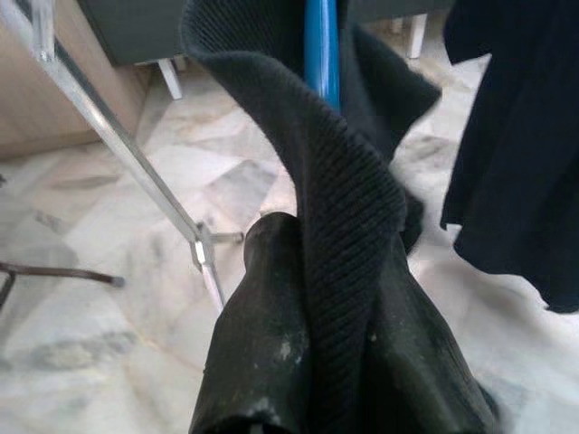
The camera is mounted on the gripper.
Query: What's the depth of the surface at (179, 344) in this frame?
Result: Close to 814 mm.
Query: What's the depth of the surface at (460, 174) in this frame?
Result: Close to 688 mm.
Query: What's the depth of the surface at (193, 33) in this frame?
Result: Close to 80 mm.
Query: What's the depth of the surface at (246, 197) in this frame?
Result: Close to 1077 mm.
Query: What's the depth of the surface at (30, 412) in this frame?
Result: Close to 769 mm.
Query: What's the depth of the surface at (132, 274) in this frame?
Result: Close to 938 mm.
